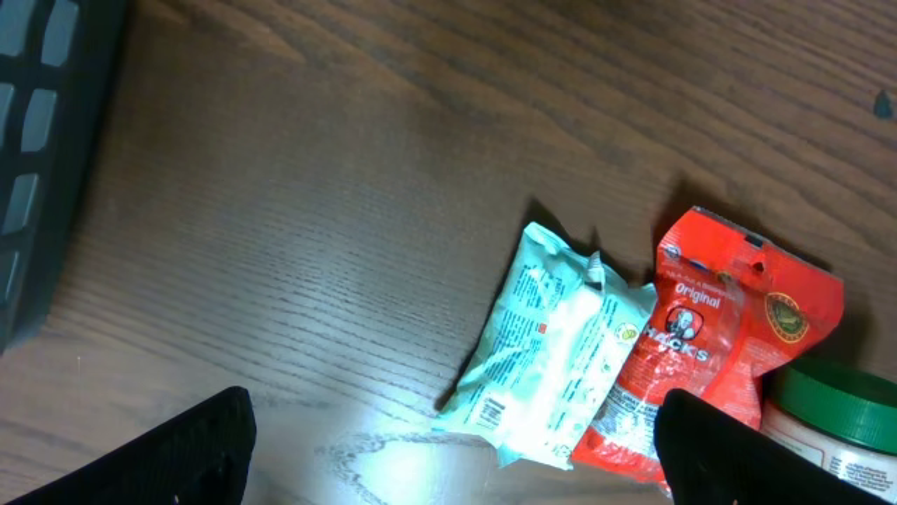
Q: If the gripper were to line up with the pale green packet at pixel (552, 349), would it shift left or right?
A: Right
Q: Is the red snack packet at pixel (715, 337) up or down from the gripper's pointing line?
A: Down
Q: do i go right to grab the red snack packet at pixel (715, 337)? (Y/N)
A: Y
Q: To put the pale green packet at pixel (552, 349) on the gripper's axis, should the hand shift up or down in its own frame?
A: Down
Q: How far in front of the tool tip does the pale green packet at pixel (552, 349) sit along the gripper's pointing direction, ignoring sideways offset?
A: Around 12.3 cm
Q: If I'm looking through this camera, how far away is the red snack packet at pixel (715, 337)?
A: Around 23.3 cm
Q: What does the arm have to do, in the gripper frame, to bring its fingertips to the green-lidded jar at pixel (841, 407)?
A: Right by 19.5 cm / down by 9.6 cm / forward by 9.8 cm
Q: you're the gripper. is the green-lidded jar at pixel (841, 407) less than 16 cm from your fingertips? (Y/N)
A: N
